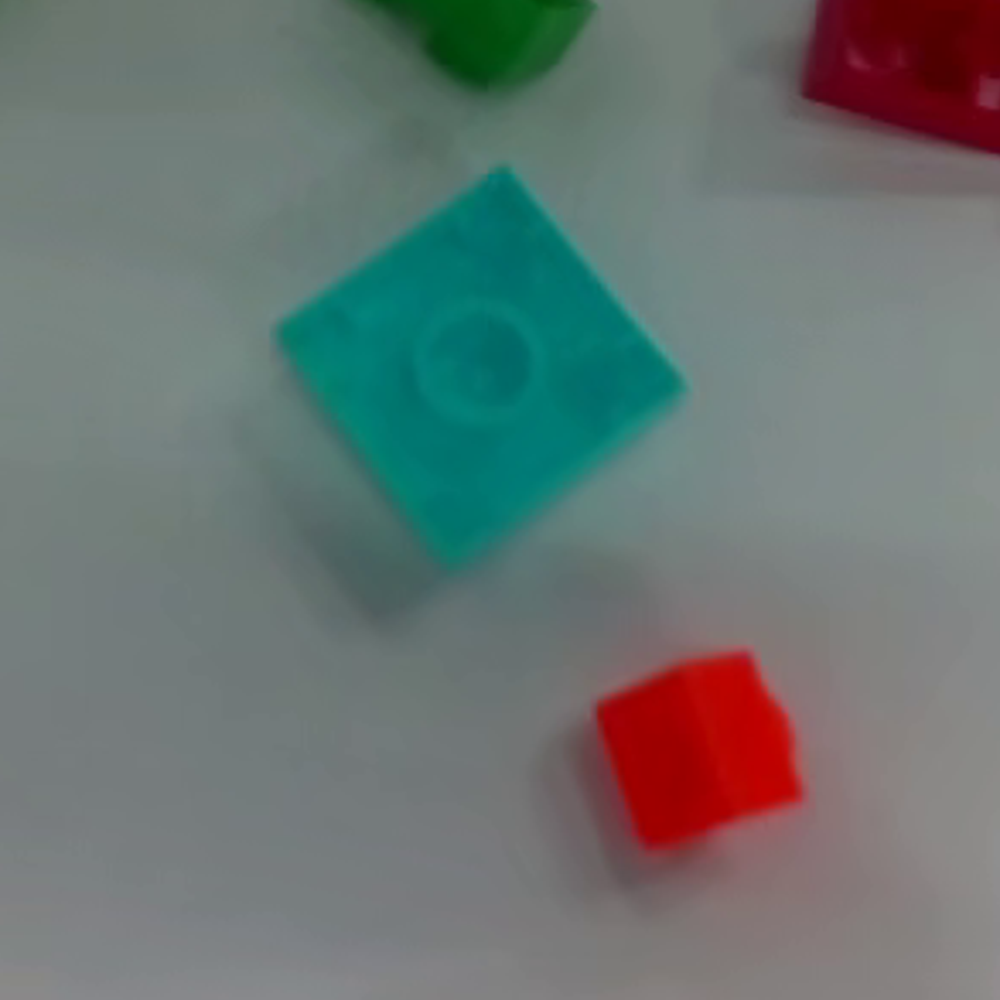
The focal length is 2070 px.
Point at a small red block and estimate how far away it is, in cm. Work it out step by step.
Location: (697, 738)
Edges: (615, 777), (785, 717)
Size in the image = √((785 - 615)² + (777 - 717)²) = 180 px
Real size ≈ 1.8 cm
Depth = focal length × real size / size in the image = 2070 × 1.8 / 180 = 20.7 cm
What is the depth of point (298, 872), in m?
0.221
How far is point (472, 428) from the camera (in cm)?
22.2
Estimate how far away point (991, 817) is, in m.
0.214
